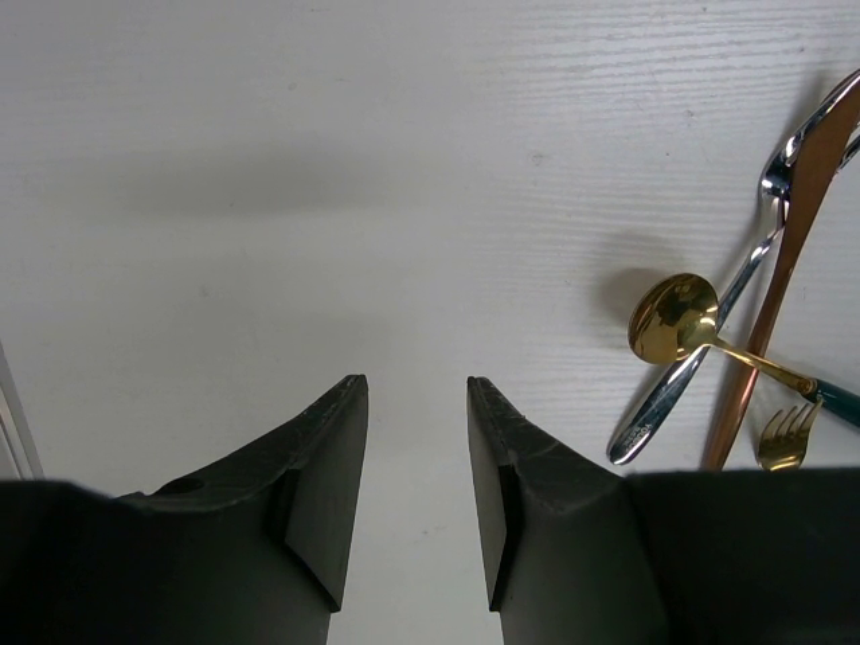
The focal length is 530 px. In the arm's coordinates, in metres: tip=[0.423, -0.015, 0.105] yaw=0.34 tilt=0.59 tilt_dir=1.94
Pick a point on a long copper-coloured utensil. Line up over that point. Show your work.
Long copper-coloured utensil: at (792, 230)
Where the gripper would land: (425, 307)
Gap right in the picture ~ 0.151 m
Gap up in the picture ~ 0.035 m
Picture right, in the arm's axes = (cos(yaw), sin(yaw)) = (cos(0.34), sin(0.34)) = (0.943, 0.333)
Picture up, in the arm's axes = (-sin(yaw), cos(yaw)) = (-0.333, 0.943)
Move = gap right * picture right + gap up * picture up = 0.151 * (0.943, 0.333) + 0.035 * (-0.333, 0.943) = (0.131, 0.083) m
Goal = tip + move = (0.423, -0.015) + (0.131, 0.083) = (0.554, 0.068) m
Distance to move = sqrt(0.131**2 + 0.083**2) = 0.155 m
Lined up already (within 0.02 m)? 0.155 >= 0.02, so no
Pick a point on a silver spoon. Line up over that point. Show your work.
Silver spoon: at (660, 410)
Where the gripper would land: (425, 307)
Gap right in the picture ~ 0.109 m
Gap up in the picture ~ -0.050 m
Picture right, in the arm's axes = (cos(yaw), sin(yaw)) = (cos(0.34), sin(0.34)) = (0.943, 0.333)
Picture up, in the arm's axes = (-sin(yaw), cos(yaw)) = (-0.333, 0.943)
Move = gap right * picture right + gap up * picture up = 0.109 * (0.943, 0.333) + (-0.050) * (-0.333, 0.943) = (0.119, -0.011) m
Goal = tip + move = (0.423, -0.015) + (0.119, -0.011) = (0.542, -0.026) m
Distance to move = sqrt(0.119**2 + (-0.011)**2) = 0.120 m
Lined up already (within 0.02 m)? 0.120 >= 0.02, so no
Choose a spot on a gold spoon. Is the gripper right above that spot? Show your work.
Gold spoon: at (673, 316)
Where the gripper would land: (425, 307)
Gap right in the picture ~ 0.096 m
Gap up in the picture ~ 0.005 m
Picture right, in the arm's axes = (cos(yaw), sin(yaw)) = (cos(0.34), sin(0.34)) = (0.943, 0.333)
Picture up, in the arm's axes = (-sin(yaw), cos(yaw)) = (-0.333, 0.943)
Move = gap right * picture right + gap up * picture up = 0.096 * (0.943, 0.333) + 0.005 * (-0.333, 0.943) = (0.089, 0.037) m
Goal = tip + move = (0.423, -0.015) + (0.089, 0.037) = (0.512, 0.022) m
Distance to move = sqrt(0.089**2 + 0.037**2) = 0.096 m
Lined up (within 0.02 m)? 0.096 >= 0.02, so no
